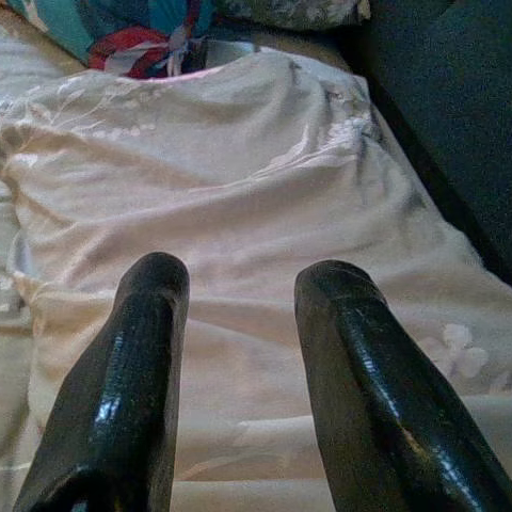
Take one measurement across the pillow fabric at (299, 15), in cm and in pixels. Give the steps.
True size: about 25.3 cm
Opposite edges: (224, 15), (369, 15)
Size in pixels = 369 - 224 = 145 px
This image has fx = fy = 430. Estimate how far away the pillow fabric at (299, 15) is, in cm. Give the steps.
Distance from the camera = focal length * true size / size in pixels = 430 * 25.3 / 145 = 75.0 cm
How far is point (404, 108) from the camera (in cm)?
65.7
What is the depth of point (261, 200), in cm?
36.0
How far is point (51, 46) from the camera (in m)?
0.663
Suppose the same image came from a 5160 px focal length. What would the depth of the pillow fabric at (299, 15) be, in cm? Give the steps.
Distance from the camera = focal length * true size / size in pixels = 5160 * 25.3 / 145 = 900.3 cm
